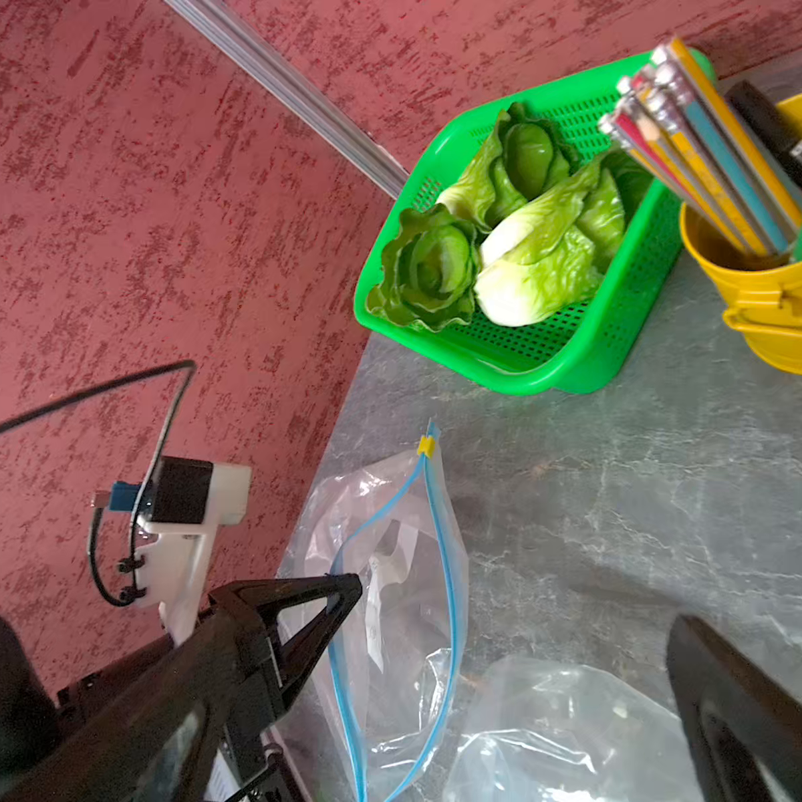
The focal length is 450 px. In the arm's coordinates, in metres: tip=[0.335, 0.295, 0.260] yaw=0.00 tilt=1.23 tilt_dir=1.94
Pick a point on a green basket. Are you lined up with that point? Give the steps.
Green basket: pixel (569, 352)
Where the gripper would land, going straight down: (779, 698)
Gap right in the image ≈ -0.030 m
Gap up in the image ≈ 0.175 m
Image right, in the arm's axes = (cos(yaw), sin(yaw)) = (cos(0.00), sin(0.00)) = (1.000, 0.000)
Image up, in the arm's axes = (-sin(yaw), cos(yaw)) = (0.000, 1.000)
Move = gap right × image right + gap up × image up = -0.030 × (1.000, 0.000) + 0.175 × (0.000, 1.000) = (-0.030, 0.175) m
Goal = tip + move = (0.335, 0.295) + (-0.030, 0.175) = (0.305, 0.470) m
Distance to move = √((-0.030)² + 0.175²) = 0.178 m
Lined up (within 0.02 m)? 0.178 ≥ 0.02, so no
